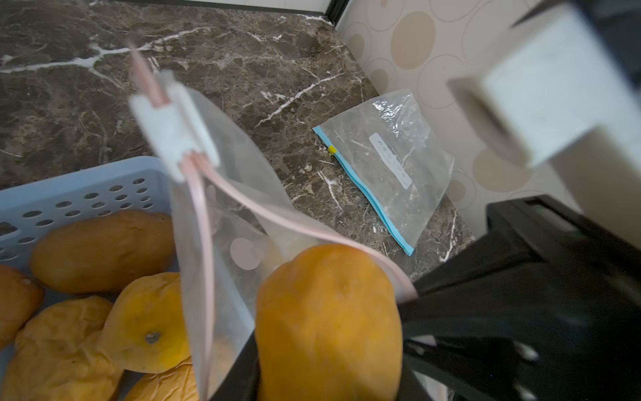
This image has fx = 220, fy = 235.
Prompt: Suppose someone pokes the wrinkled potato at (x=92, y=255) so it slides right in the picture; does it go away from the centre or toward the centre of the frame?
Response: toward the centre

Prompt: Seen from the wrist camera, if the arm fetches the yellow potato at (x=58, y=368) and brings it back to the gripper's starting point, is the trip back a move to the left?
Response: no

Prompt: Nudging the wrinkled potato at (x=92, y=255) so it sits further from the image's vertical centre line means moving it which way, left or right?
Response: left

